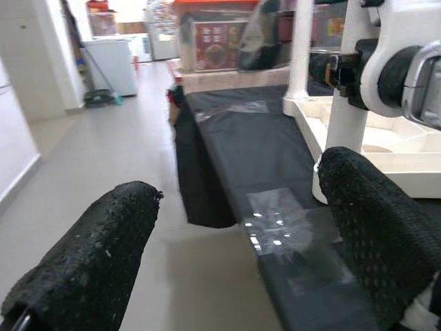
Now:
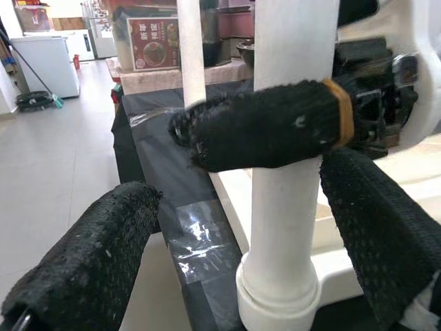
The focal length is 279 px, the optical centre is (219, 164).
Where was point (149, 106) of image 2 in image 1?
[213, 103]
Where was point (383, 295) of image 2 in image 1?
on the gripper
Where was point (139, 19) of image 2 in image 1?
[204, 23]
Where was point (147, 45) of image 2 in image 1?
[209, 48]
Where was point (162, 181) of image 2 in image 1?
[232, 169]
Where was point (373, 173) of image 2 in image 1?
on the gripper
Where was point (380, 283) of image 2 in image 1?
on the gripper
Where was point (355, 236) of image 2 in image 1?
on the gripper
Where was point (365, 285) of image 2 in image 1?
on the gripper
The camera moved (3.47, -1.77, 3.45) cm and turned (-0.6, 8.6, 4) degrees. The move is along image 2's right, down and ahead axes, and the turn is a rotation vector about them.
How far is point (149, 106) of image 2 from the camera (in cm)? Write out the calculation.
Same point in image 1: (213, 103)
Lens distortion: small
Without the rotation = (213, 103) rotated by (0.6, -8.6, -4) degrees = (166, 101)
Disparity in x = 166 - 149 = 17 px
Pixels from centre = 166 - 219 = -53 px
Depth = (focal length × move right - pixels from centre × move ahead) / disparity = (279 × 3.47 - (-53) × 3.45) / 17 = (968.13 - (-182.85)) / 17 = 1150.98 / 17 = 67.7 cm
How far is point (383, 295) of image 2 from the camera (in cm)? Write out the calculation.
Same point in image 1: it moves with the camera, so can't triangulate
Depth by eye ≈ 6.5 cm
